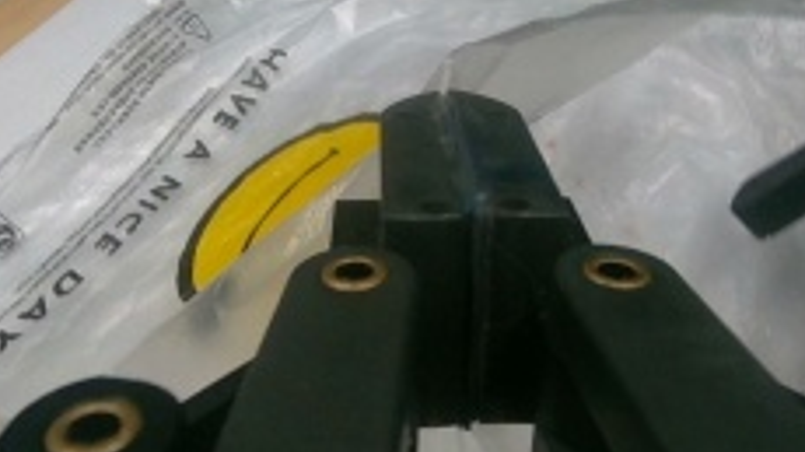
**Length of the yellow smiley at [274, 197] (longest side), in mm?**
~109 millimetres.

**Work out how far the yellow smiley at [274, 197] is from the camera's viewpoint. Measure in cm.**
~32.5 centimetres.

